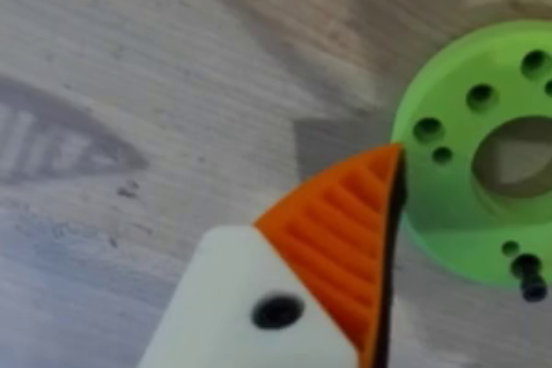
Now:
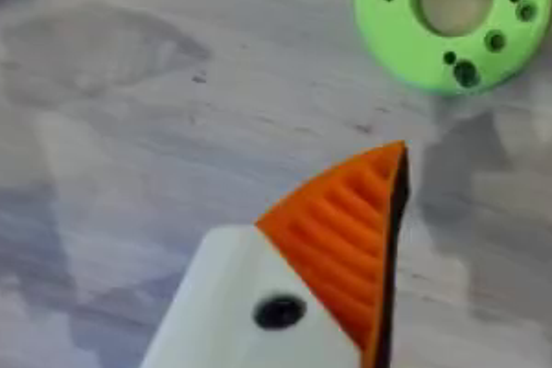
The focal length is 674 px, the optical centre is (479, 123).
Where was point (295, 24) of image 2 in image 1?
[284, 144]
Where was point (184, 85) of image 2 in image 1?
[104, 198]
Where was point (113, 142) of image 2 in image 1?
out of view
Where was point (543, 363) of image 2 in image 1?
out of view
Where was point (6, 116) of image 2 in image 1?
out of view
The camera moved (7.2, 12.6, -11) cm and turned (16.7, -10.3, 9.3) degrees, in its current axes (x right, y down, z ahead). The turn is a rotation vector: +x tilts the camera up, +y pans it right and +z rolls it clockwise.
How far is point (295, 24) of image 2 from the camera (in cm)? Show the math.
Same point in image 1: (284, 144)
Lens distortion: small
Without the rotation = (284, 144) rotated by (-16.7, 10.3, -9.3) degrees = (425, 367)
Disparity in y = 367 − 24 = 343 px
Pixels from centre = 367 − 123 = 244 px
Depth = (focal length × move down − pixels from centre × move ahead) ÷ disparity = (674 × 12.6 − 244 × (-11)) ÷ 343 = (8492.4 − (-2684)) ÷ 343 = 11176.4 ÷ 343 = 32.6 cm
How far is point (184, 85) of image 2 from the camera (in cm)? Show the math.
Same point in image 1: (104, 198)
Lens distortion: small
Without the rotation = (104, 198) rotated by (-16.7, 10.3, -9.3) degrees = (257, 447)
Disparity in y = 447 − 85 = 362 px
Pixels from centre = 447 − 123 = 324 px
Depth = (focal length × move down − pixels from centre × move ahead) ÷ disparity = (674 × 12.6 − 324 × (-11)) ÷ 362 = (8492.4 − (-3564)) ÷ 362 = 12056.4 ÷ 362 = 33.3 cm
